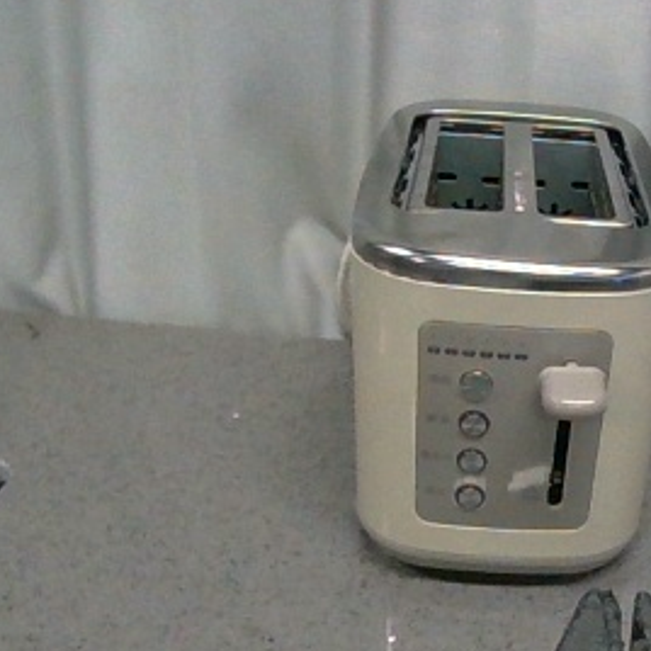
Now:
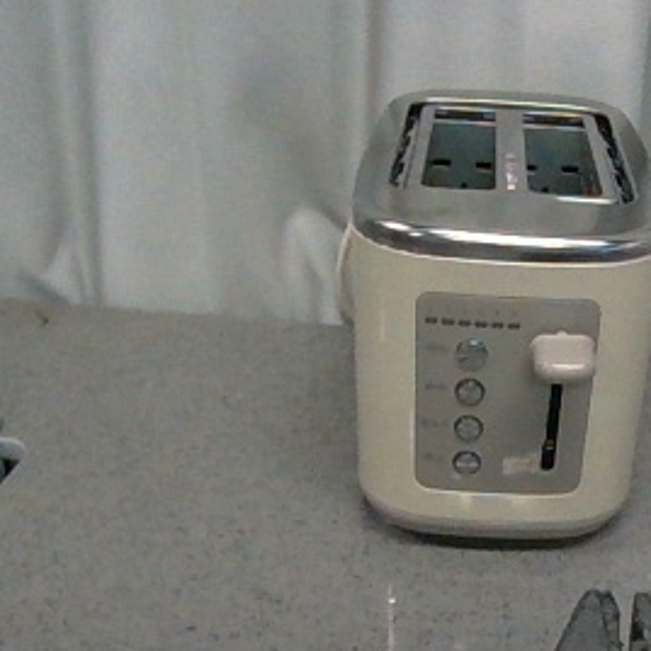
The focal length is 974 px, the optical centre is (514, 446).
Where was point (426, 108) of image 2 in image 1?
[431, 120]
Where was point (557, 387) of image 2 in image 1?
[565, 422]
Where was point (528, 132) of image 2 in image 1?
[537, 146]
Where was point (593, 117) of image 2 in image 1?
[605, 131]
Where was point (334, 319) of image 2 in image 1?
[333, 334]
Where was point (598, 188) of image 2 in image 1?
[611, 208]
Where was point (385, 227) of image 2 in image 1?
[386, 251]
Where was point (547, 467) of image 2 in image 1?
[554, 502]
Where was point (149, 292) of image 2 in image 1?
[143, 304]
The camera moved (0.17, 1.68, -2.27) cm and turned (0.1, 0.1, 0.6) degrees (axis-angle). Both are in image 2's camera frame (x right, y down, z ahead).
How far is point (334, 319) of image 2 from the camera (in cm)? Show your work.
Match in image 1: (333, 334)
Lens distortion: small
Without the rotation = (333, 334) rotated by (-0.1, -0.1, -0.6) degrees = (330, 338)
Disparity in y = 338 − 319 = 19 px
Pixels from centre = 338 − 446 = -108 px
Depth = (focal length × move down − pixels from centre × move ahead) ÷ disparity = (974 × 1.68 − (-108) × (-2.27)) ÷ 19 = (1636.32 − 245.16) ÷ 19 = 1391.16 ÷ 19 = 73.2 cm
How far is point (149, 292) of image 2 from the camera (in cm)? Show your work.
Match in image 1: (143, 304)
Lens distortion: small
Without the rotation = (143, 304) rotated by (-0.1, -0.1, -0.6) degrees = (140, 310)
Disparity in y = 310 − 292 = 18 px
Pixels from centre = 310 − 446 = -136 px
Depth = (focal length × move down − pixels from centre × move ahead) ÷ disparity = (974 × 1.68 − (-136) × (-2.27)) ÷ 18 = (1636.32 − 308.72) ÷ 18 = 1327.6 ÷ 18 = 73.8 cm
